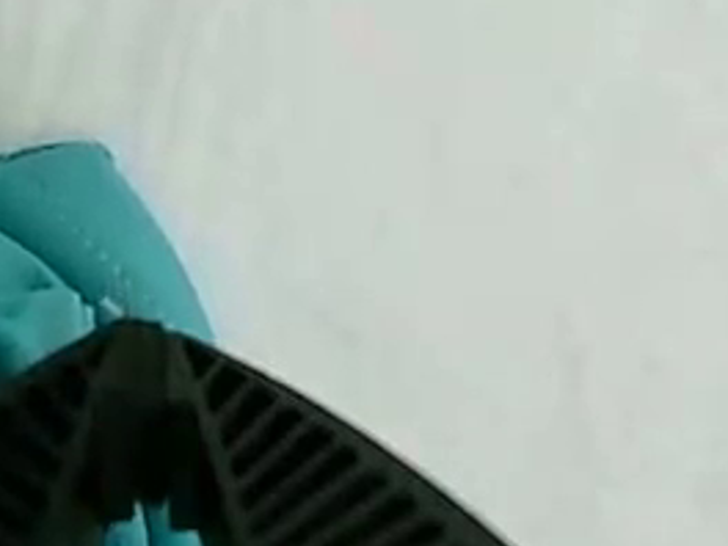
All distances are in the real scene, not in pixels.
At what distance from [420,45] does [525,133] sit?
1.8cm

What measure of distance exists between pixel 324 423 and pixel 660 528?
0.070 m

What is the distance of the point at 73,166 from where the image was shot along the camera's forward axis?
15.4 cm

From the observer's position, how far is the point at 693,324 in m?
0.168

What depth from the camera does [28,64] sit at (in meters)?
0.163

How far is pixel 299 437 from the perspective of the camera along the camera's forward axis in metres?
0.108

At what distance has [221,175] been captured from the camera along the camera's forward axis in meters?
0.164

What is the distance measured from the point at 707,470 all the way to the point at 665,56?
0.054 meters

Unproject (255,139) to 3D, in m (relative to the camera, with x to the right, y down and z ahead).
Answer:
(-0.014, -0.018, 0.165)

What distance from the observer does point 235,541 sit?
97 millimetres

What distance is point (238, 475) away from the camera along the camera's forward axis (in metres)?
0.107

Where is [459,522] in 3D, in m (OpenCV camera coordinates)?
(0.007, 0.019, 0.099)

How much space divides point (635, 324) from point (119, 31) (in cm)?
7.8

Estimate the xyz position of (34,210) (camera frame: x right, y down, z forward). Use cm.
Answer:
(-4.0, -0.7, 14.9)

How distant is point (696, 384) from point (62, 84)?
0.092 m

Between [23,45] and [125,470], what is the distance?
0.234 ft

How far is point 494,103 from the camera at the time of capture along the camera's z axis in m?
0.169

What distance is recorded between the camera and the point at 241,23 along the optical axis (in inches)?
6.56
